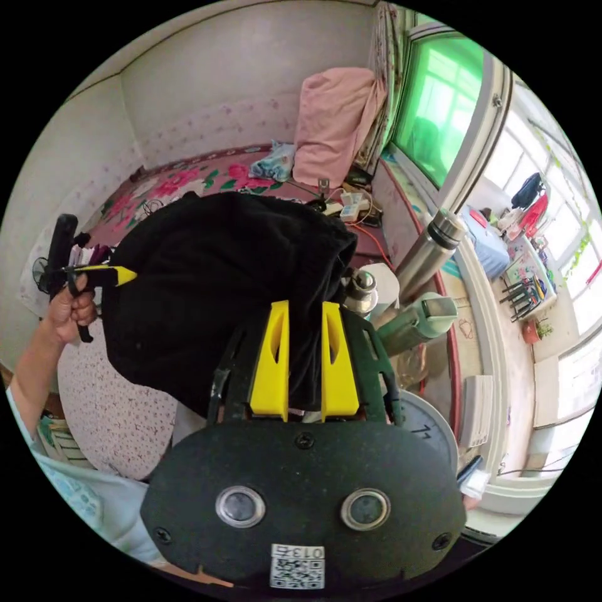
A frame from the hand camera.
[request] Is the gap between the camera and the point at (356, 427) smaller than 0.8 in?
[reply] Nope
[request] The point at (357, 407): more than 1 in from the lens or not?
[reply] Yep
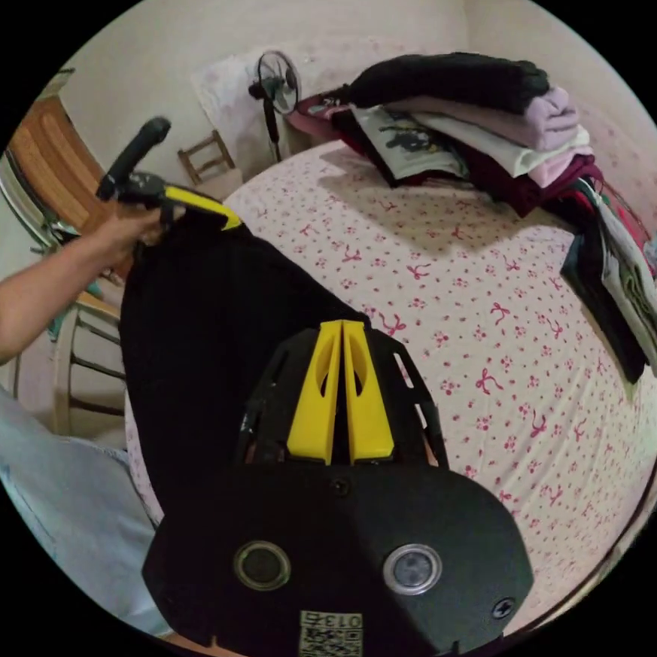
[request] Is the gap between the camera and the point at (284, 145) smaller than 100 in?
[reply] Yep
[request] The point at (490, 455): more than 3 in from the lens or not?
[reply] Yep
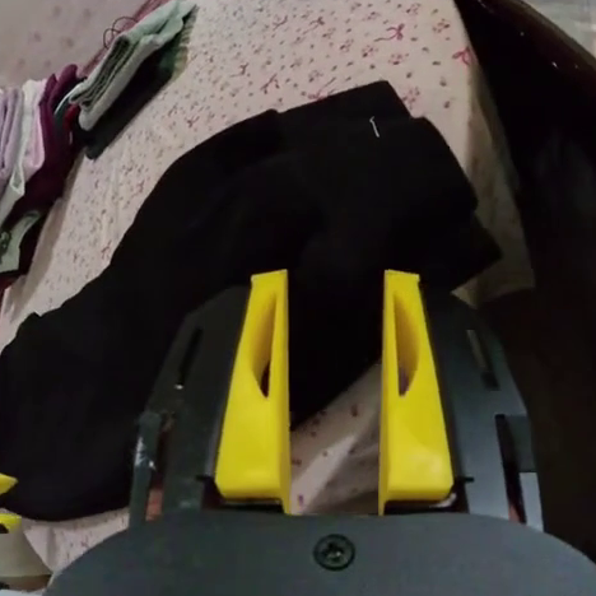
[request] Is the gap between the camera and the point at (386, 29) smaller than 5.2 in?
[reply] Nope
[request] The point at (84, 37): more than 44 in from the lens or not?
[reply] Yep
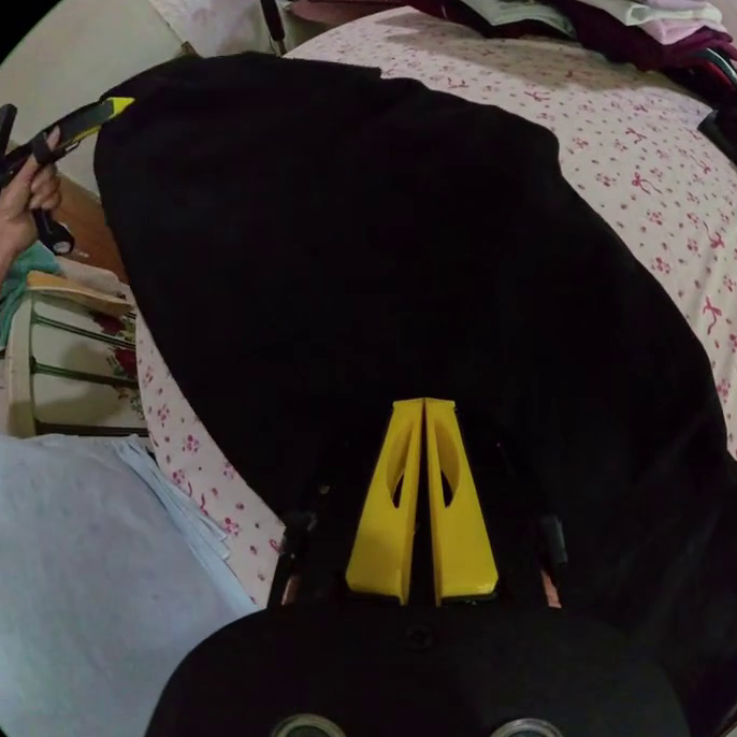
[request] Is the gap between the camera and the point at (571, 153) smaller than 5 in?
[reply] Nope
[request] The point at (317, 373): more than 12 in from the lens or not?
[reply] Nope
